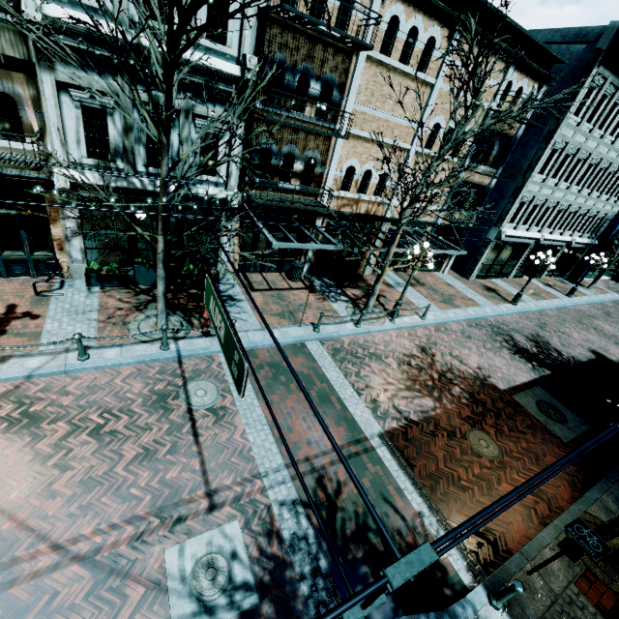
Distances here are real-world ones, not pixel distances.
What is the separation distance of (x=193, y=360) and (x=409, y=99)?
43.9ft

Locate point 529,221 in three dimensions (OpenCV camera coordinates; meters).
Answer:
(14.71, -5.92, 20.69)

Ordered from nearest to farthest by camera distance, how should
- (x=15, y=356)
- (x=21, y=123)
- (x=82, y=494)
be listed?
(x=82, y=494) < (x=15, y=356) < (x=21, y=123)

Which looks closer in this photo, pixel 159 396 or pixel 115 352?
pixel 159 396

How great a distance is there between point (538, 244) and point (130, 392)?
1069 inches

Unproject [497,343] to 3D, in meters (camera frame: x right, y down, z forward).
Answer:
(9.14, 1.67, 15.03)

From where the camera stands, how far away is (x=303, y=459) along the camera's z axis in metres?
7.59

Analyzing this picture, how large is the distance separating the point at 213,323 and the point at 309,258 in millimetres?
11847

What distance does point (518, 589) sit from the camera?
5.50 metres

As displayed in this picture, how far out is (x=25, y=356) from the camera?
313 inches

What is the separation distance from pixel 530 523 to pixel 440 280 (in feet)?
47.7

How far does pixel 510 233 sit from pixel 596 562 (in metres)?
17.8

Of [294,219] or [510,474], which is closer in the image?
[510,474]

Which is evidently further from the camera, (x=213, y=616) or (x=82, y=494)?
(x=82, y=494)

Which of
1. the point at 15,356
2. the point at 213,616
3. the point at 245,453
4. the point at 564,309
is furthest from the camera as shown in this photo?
the point at 564,309

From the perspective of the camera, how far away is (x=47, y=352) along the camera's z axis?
8195 millimetres

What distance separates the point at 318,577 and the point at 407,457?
3759mm

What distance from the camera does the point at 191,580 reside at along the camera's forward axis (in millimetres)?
5270

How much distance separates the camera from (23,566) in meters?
4.94

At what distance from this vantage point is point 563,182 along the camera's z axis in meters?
19.8

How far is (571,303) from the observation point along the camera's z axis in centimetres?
2267

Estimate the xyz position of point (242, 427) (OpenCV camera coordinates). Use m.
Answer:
(-1.72, 3.01, 7.93)

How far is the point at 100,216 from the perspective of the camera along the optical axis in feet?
34.0
